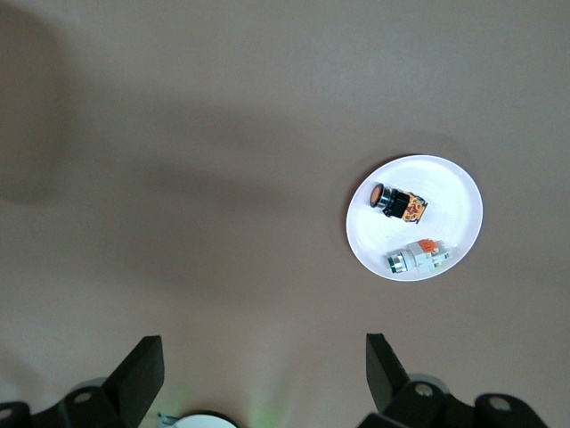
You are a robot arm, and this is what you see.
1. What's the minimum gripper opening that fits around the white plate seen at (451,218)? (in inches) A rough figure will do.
About 7 inches.
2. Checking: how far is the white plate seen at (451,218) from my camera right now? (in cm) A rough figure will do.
About 48 centimeters.
